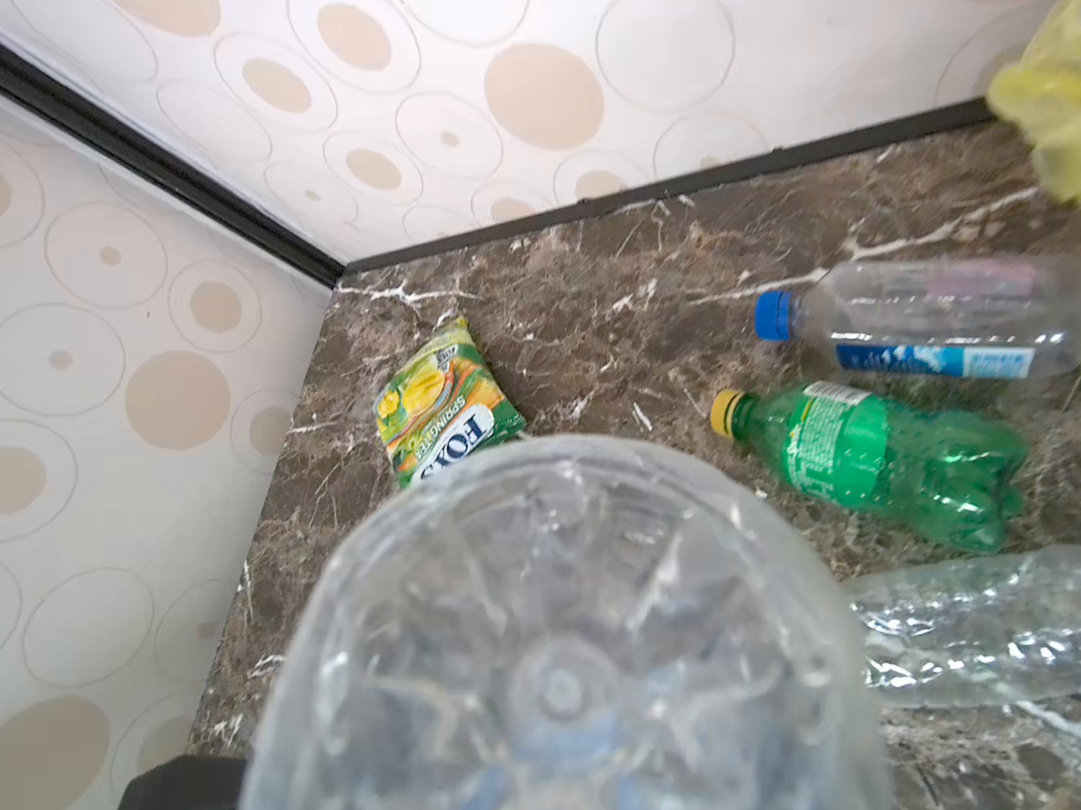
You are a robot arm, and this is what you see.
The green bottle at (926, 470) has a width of 5.7 centimetres.
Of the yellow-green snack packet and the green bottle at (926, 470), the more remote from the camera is the yellow-green snack packet.
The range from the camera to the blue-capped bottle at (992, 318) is 28.5 centimetres.
